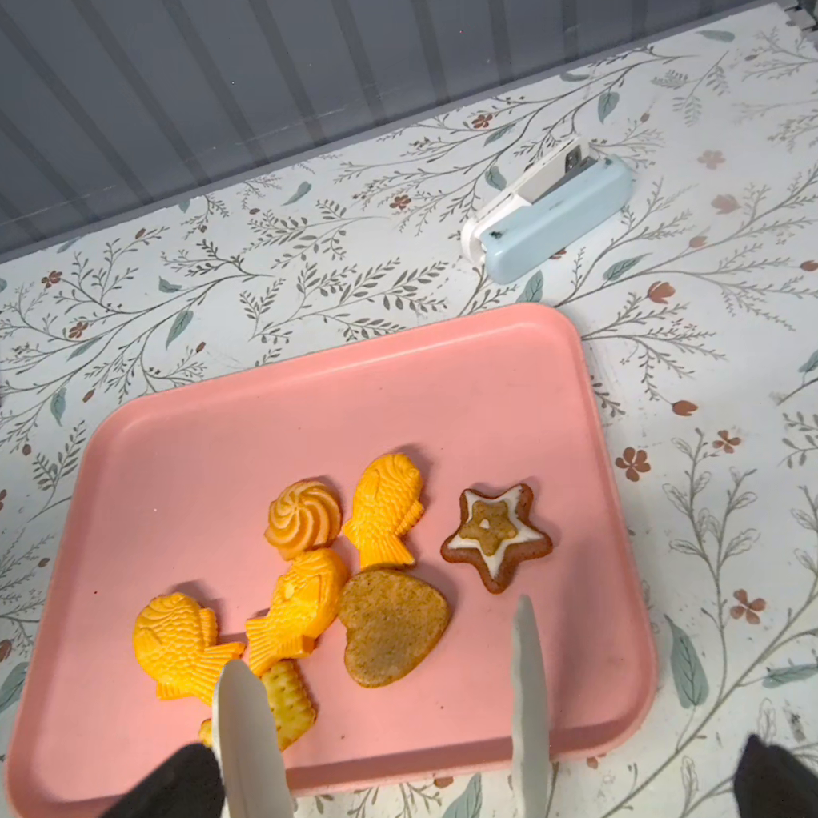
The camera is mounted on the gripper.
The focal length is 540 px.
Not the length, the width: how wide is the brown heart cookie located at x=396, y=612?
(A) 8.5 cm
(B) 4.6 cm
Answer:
B
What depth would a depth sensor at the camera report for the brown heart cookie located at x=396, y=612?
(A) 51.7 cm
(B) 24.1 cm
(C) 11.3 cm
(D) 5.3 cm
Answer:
B
